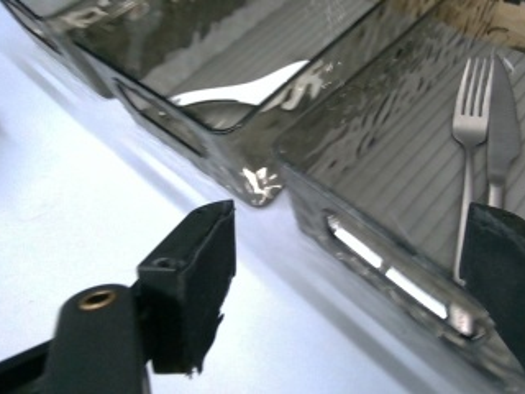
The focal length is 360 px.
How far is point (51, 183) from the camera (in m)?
0.274
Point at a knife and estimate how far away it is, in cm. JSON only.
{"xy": [506, 130], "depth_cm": 24.5}
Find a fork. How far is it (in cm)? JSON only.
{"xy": [471, 110], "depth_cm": 26.0}
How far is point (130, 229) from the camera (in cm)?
24.3
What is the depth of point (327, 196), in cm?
15.2
